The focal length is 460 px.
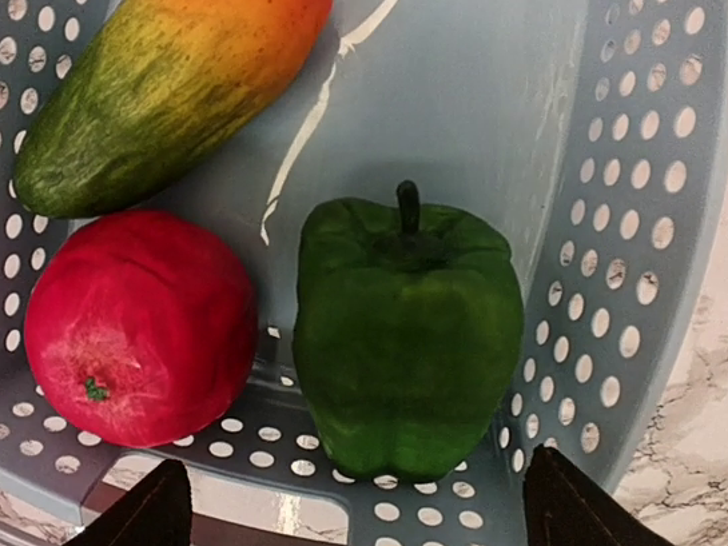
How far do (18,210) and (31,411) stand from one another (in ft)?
0.24

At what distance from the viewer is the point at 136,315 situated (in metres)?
0.11

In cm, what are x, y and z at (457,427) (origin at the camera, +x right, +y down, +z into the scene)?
(2.6, 4.3, 12.2)

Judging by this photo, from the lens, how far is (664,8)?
0.10m

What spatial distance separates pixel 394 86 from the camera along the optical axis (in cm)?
15.8

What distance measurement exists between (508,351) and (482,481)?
0.237 ft

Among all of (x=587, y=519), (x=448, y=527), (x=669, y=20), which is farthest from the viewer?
(x=448, y=527)

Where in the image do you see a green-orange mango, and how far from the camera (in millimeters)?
(167, 70), 102 millimeters

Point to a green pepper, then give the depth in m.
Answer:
(408,337), 0.111 m

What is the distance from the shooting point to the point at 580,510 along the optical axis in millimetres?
71

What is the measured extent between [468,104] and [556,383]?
104 millimetres

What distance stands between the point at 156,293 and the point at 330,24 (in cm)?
11.3

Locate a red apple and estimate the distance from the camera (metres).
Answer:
(140, 327), 0.106 metres

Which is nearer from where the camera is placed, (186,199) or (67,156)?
(67,156)

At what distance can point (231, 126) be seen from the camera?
0.13 meters

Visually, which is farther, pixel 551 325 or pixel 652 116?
pixel 551 325

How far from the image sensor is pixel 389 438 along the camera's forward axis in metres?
0.13

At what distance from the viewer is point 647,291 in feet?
0.35

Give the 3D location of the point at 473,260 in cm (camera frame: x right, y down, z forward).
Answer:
(2.8, -0.3, 11.8)

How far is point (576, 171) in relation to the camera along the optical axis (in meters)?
0.15
